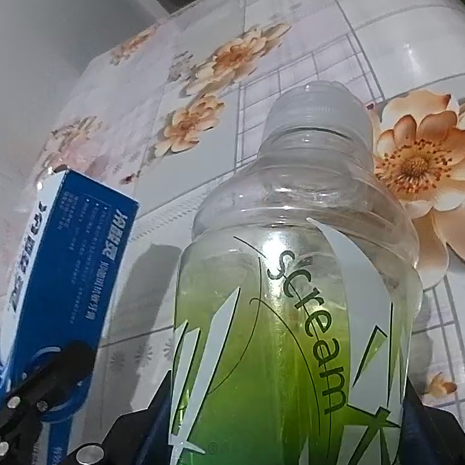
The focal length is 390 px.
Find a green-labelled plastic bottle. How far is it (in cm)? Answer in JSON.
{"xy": [291, 348], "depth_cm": 8.1}
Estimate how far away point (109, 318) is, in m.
0.234
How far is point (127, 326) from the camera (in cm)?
22.1
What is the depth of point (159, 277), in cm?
22.3
